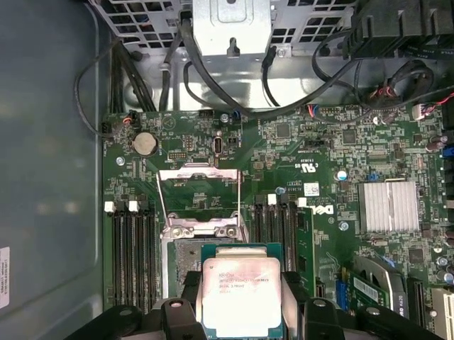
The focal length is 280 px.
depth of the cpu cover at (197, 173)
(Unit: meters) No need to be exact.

0.25 meters

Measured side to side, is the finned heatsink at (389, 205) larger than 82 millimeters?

no

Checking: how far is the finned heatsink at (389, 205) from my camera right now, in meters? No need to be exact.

0.23 meters

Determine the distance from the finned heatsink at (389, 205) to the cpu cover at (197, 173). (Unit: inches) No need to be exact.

6 inches

